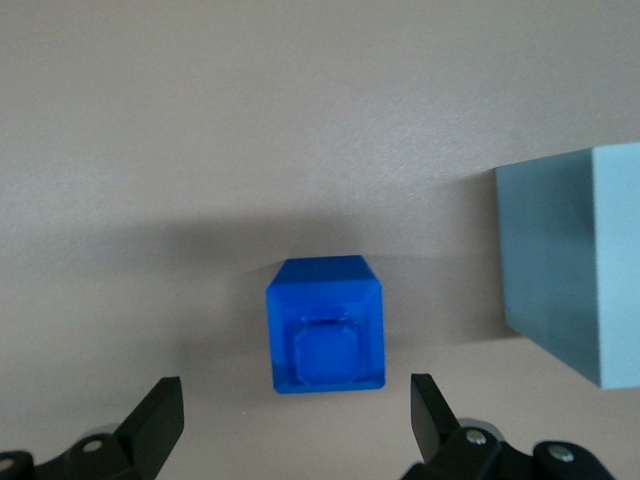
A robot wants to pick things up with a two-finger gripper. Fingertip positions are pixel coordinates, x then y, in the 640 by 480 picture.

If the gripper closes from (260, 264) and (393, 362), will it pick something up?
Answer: Yes

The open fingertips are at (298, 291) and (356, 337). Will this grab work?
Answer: No

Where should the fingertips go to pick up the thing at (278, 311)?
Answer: [[253, 319], [399, 314]]

